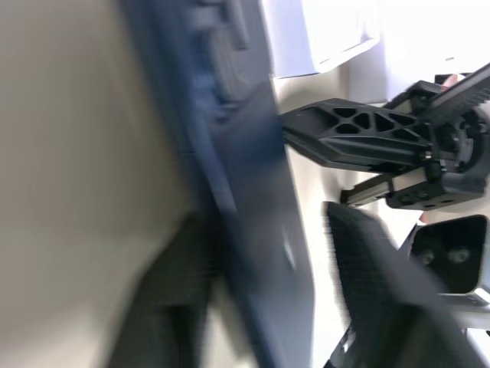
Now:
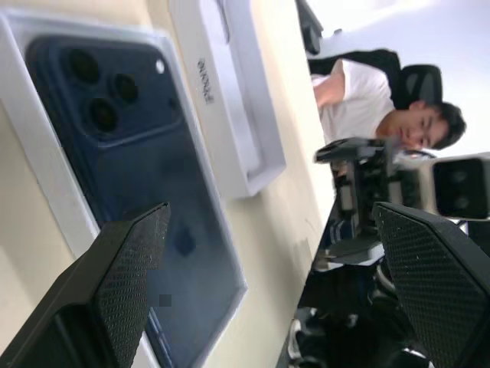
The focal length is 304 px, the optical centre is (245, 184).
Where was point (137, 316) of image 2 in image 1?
on the gripper
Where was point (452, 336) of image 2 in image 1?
on the gripper
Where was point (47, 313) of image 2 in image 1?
on the gripper
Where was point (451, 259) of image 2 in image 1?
on the gripper
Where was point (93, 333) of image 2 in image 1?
on the gripper
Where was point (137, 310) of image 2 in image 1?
on the gripper
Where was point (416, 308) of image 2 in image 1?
on the gripper
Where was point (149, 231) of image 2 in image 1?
on the gripper
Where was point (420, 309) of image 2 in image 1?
on the gripper
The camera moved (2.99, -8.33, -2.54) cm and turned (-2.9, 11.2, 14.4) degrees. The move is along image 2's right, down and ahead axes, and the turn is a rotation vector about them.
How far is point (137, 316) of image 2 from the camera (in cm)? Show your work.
In image 1: it moves with the camera, so can't triangulate
Depth by eye ~ 7.5 cm
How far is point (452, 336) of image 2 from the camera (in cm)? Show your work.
In image 1: it moves with the camera, so can't triangulate
Depth by eye ~ 6.5 cm
